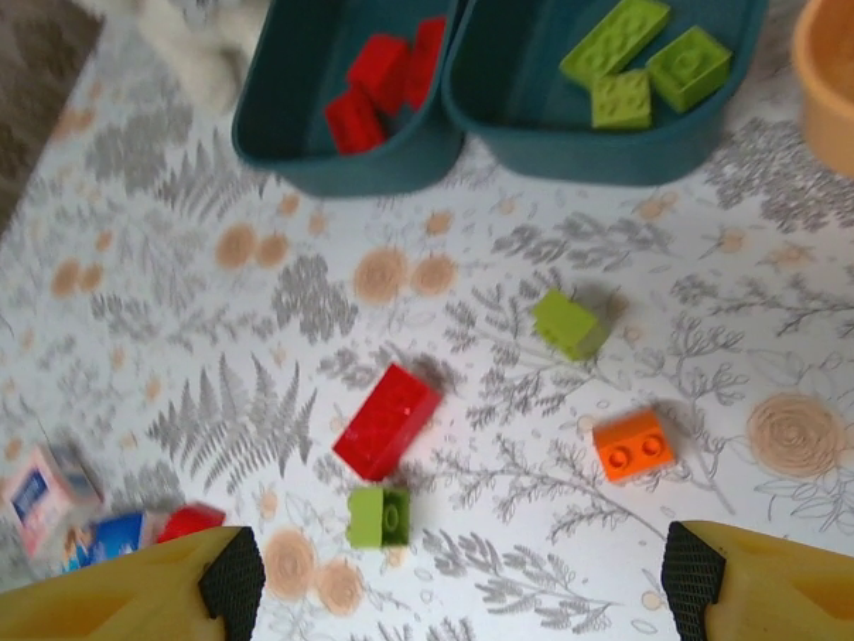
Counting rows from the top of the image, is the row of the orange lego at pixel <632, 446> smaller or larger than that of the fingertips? smaller
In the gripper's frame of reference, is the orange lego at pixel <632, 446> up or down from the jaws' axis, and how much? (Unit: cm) down 8.2 cm
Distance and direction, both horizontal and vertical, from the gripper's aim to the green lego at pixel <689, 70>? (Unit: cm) right 13.2 cm and up 7.9 cm
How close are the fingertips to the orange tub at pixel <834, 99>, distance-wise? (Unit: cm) 25.2 cm
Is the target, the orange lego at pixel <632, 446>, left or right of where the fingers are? right
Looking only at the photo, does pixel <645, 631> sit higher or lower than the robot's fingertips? lower
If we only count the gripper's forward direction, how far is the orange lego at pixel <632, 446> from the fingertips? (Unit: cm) 14.1 cm
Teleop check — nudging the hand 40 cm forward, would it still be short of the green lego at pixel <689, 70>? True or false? false
